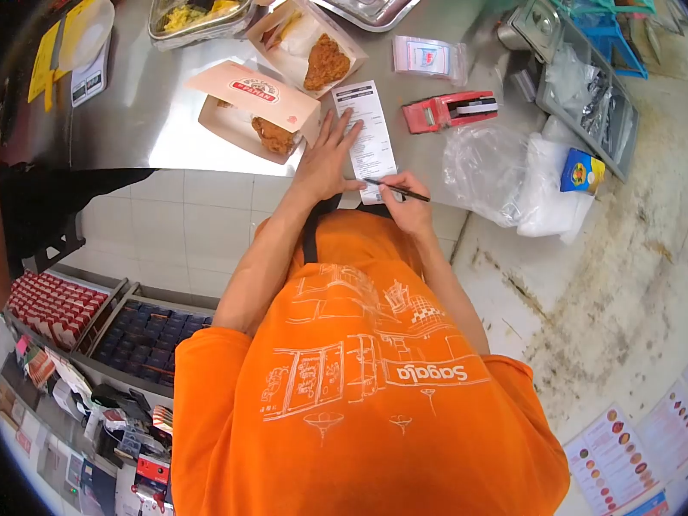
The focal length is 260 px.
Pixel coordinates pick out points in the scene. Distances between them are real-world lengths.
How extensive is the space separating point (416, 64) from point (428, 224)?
0.940 ft

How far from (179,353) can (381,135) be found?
0.467 metres

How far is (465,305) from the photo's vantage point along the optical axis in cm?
38.7

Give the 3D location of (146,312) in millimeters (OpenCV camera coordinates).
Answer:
(-1239, 336, 1273)

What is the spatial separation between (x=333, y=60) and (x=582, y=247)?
3.105 ft

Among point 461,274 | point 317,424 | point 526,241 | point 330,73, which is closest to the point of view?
point 317,424

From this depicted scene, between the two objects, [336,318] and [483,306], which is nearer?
[336,318]

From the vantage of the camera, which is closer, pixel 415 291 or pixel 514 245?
pixel 415 291

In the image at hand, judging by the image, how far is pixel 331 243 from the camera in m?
0.403

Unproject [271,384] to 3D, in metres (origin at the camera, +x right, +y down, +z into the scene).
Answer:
(-0.064, 0.109, 0.203)

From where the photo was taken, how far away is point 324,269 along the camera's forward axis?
0.340 m

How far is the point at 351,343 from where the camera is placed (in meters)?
0.234

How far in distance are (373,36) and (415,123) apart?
0.933ft

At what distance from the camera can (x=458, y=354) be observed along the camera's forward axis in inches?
9.44

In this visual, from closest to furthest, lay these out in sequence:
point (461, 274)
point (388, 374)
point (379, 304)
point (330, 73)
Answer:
point (388, 374) < point (379, 304) < point (330, 73) < point (461, 274)

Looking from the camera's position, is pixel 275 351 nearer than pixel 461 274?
Yes

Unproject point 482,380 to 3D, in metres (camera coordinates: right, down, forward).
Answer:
(0.132, 0.121, 0.211)

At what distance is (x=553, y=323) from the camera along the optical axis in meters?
0.737

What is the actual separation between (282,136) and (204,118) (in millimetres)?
138

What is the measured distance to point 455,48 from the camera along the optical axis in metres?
0.342

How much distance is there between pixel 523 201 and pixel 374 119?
39.0 centimetres

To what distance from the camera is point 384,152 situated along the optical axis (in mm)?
448

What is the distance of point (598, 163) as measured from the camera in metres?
0.403
